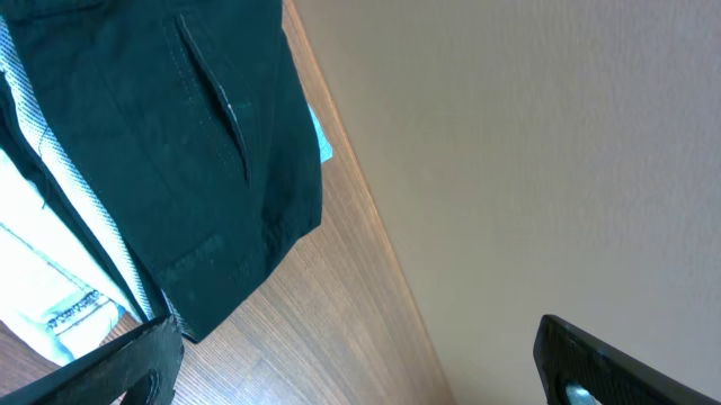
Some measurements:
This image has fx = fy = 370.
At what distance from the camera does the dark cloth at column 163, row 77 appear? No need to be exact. roughly 0.23 metres
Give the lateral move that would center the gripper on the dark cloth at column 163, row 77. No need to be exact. left 0.13 metres
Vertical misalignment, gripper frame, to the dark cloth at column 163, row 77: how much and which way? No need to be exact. up 0.04 metres
